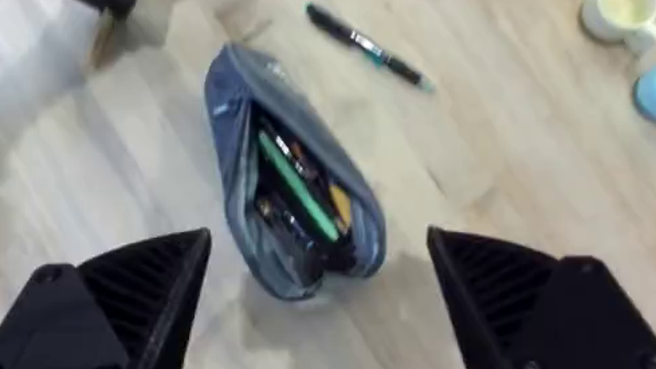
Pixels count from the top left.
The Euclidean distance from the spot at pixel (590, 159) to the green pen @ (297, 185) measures 277mm.
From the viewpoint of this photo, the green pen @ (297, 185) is 416mm away.
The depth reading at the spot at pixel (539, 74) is 476mm.
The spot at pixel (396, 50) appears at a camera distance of 475mm.
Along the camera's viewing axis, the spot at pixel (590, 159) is 467mm out.
